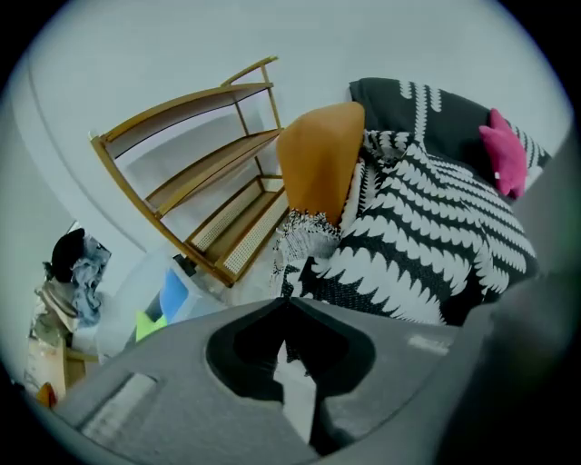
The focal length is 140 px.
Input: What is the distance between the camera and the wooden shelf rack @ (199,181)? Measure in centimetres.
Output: 33.8 cm
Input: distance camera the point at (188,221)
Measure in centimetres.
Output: 64.0 cm
